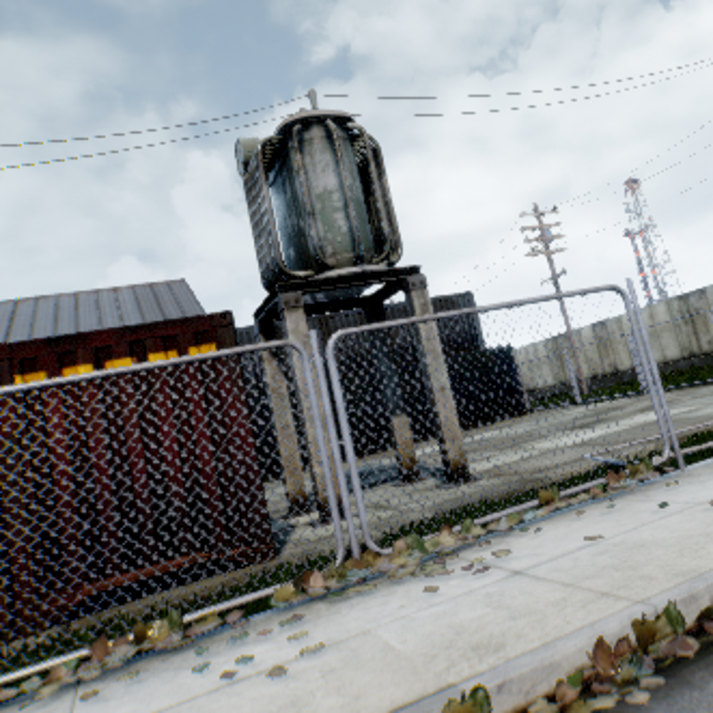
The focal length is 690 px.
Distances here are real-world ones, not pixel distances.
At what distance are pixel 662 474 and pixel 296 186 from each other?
7.41m

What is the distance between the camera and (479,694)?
3.41 metres

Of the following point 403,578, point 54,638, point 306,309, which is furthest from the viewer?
point 306,309

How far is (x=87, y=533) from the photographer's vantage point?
811cm

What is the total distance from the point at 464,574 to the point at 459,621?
3.72 ft

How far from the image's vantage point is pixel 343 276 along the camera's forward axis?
1122 centimetres

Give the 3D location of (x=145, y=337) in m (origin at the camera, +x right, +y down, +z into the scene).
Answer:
(-2.42, -0.29, 8.51)

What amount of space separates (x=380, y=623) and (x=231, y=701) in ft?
3.57

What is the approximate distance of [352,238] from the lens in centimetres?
1135

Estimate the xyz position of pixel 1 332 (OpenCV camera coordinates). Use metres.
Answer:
(-24.59, -2.12, 52.28)

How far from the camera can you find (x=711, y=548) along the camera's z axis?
14.7 ft

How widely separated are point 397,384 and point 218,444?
17.7 feet

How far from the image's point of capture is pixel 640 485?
284 inches

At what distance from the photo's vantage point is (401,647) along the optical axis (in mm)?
4274

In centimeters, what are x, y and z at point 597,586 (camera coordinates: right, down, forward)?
(153, 142, 435)

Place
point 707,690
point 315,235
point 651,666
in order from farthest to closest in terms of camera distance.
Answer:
point 315,235, point 651,666, point 707,690

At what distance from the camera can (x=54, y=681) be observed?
17.7 feet

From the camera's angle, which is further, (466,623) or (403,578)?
(403,578)

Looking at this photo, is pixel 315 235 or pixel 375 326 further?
pixel 315 235

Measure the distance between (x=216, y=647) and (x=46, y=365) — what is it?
13.7 ft

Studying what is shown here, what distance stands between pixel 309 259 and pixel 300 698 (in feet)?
28.0

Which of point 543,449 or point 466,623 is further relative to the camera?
point 543,449

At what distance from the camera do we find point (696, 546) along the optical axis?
4.61 meters
